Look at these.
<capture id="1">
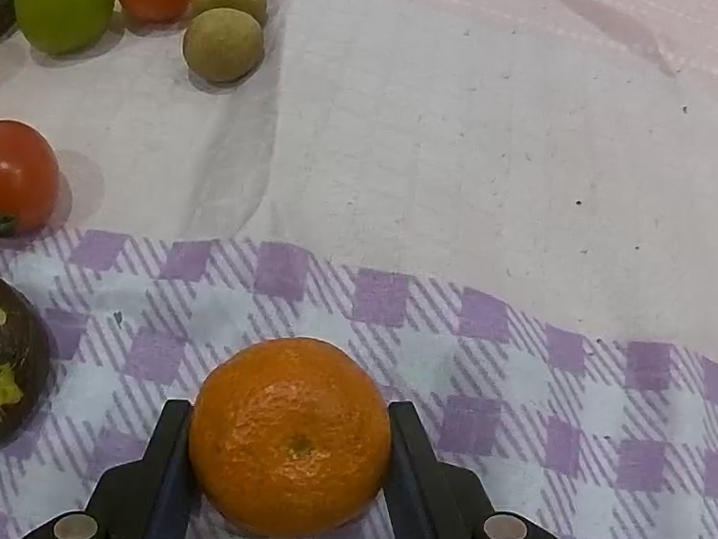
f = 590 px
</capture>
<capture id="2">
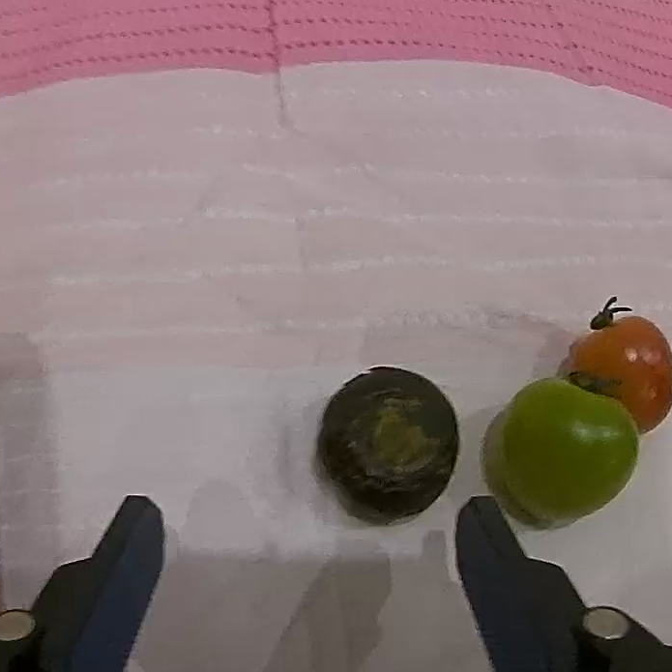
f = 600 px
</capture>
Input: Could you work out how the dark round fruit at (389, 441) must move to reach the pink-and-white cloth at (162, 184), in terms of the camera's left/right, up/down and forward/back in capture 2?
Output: 6.8 cm to the left; 7.7 cm up; 5.5 cm forward
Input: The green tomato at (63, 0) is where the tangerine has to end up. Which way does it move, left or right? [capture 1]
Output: left
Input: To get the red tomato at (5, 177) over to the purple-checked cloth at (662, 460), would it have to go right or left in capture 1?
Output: right
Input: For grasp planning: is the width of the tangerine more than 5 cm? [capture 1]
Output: no
